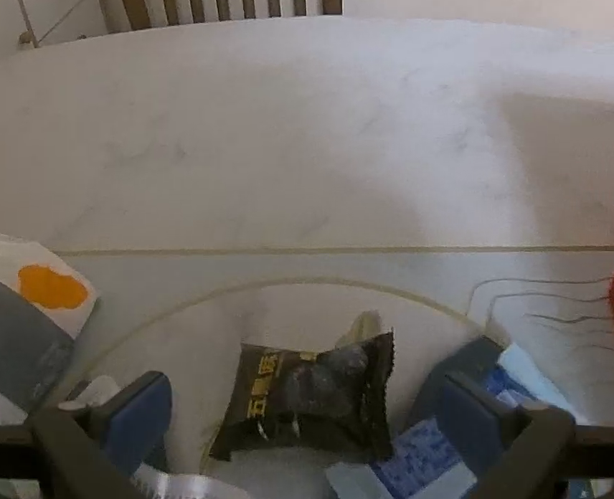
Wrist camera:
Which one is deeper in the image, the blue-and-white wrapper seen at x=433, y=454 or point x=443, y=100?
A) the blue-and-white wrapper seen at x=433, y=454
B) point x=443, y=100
B
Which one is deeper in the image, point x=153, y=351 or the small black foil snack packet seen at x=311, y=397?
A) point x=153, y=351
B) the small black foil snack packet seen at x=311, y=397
A
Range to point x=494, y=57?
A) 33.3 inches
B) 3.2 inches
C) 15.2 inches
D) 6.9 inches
C
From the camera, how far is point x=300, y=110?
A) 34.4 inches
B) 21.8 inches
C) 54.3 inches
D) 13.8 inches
D
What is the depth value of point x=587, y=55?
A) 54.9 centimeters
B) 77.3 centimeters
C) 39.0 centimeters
C
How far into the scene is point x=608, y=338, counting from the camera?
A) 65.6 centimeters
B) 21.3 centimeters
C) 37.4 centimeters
B
